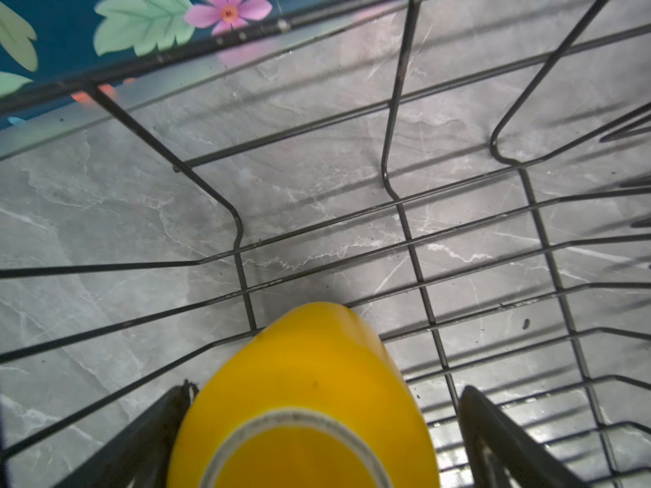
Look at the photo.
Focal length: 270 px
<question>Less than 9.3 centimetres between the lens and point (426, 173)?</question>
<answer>Nope.</answer>
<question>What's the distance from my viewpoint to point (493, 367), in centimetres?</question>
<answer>18.5 centimetres.</answer>
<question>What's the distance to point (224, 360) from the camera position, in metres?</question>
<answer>0.192 metres.</answer>
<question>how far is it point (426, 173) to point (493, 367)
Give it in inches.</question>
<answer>5.3 inches.</answer>
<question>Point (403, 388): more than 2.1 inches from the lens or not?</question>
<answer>Yep.</answer>
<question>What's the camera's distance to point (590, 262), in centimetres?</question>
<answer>18.8 centimetres.</answer>
